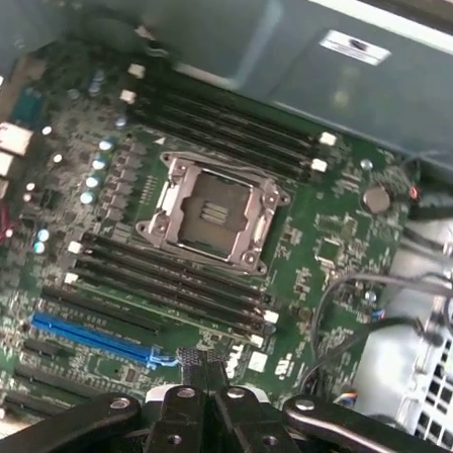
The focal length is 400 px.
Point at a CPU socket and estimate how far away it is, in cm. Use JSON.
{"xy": [217, 205], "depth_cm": 30.0}
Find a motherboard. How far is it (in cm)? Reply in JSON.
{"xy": [193, 214], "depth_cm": 29.8}
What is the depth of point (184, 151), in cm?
30.2
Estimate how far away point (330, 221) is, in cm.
30.4
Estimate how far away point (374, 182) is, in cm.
30.5
